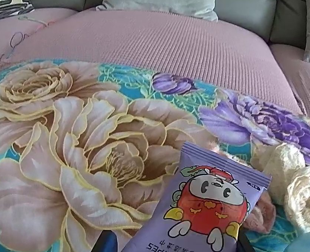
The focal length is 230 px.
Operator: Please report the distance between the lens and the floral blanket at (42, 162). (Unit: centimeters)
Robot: Roughly 22.2 cm
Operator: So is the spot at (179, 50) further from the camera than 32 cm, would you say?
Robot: Yes
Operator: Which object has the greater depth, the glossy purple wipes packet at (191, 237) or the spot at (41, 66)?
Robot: The spot at (41, 66)
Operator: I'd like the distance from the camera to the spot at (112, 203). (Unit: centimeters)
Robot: Roughly 20.0 cm
